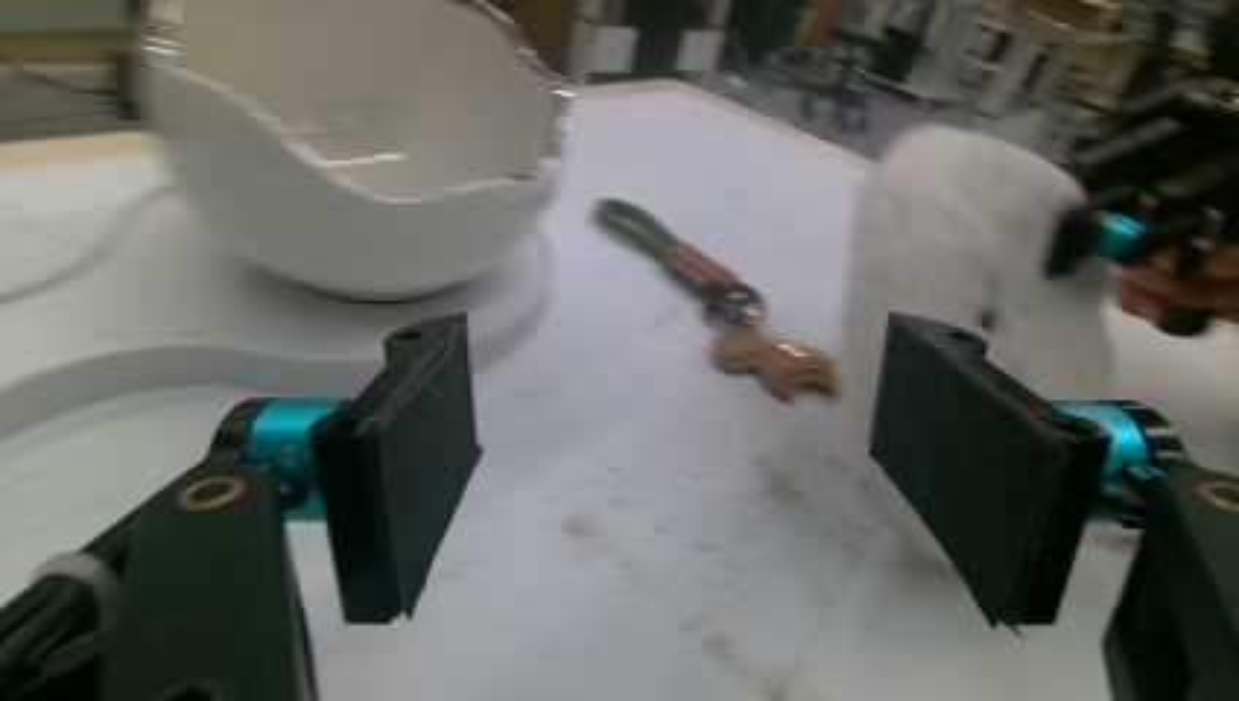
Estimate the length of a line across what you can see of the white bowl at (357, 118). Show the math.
Real size ≈ 12.2 cm
Edge pixels: (168, 150), (559, 150)
Size in the image = 559 - 168 = 391 px
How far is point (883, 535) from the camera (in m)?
0.217
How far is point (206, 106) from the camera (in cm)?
17.4
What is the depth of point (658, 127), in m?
0.535
